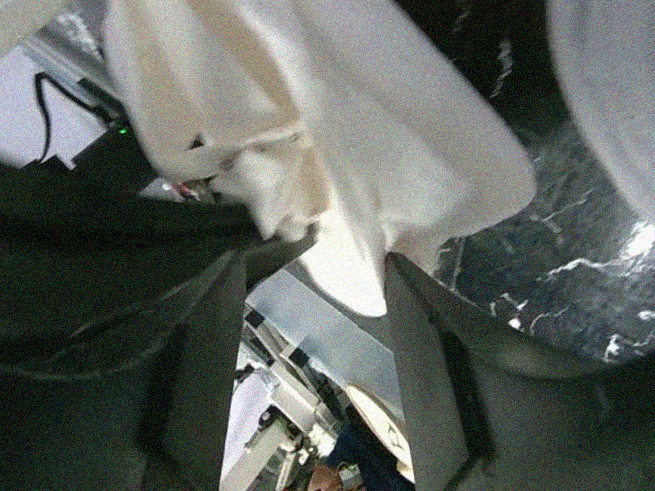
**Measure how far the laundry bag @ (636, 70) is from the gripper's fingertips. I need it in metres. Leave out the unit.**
0.095

